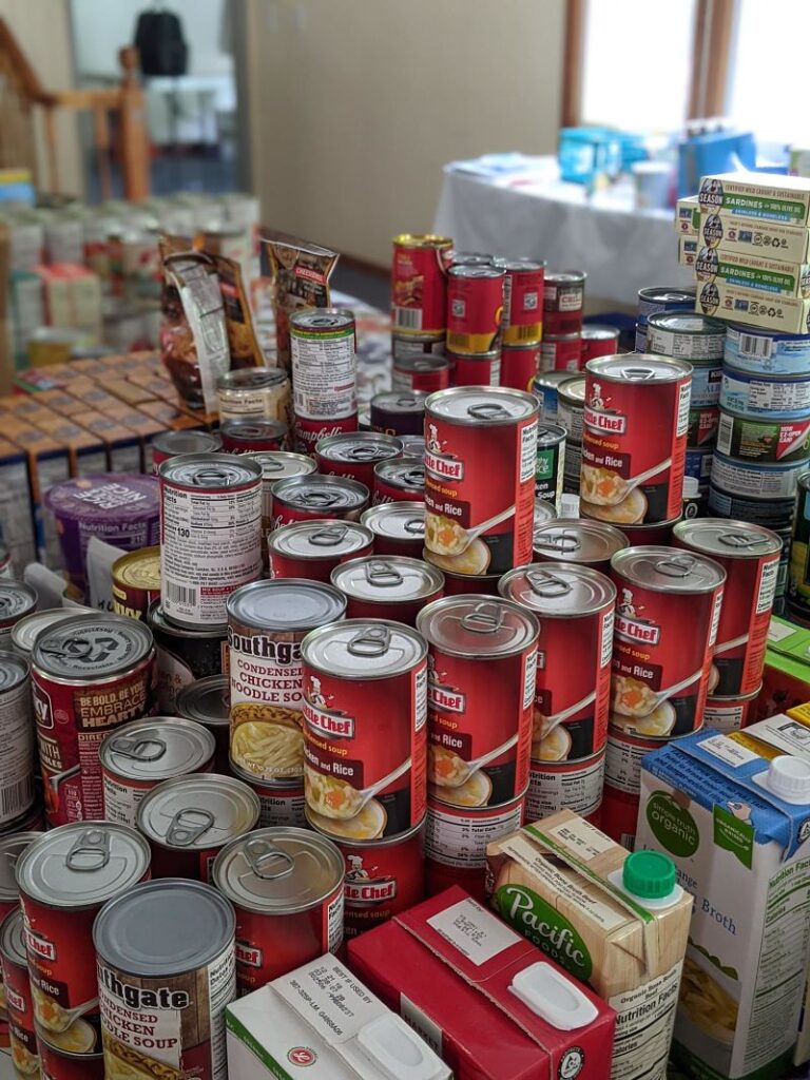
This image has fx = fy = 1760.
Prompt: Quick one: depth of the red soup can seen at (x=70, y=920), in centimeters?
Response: Roughly 83.9 centimeters from the viewpoint.

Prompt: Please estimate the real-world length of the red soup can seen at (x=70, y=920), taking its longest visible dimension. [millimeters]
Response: Roughly 108 millimeters.

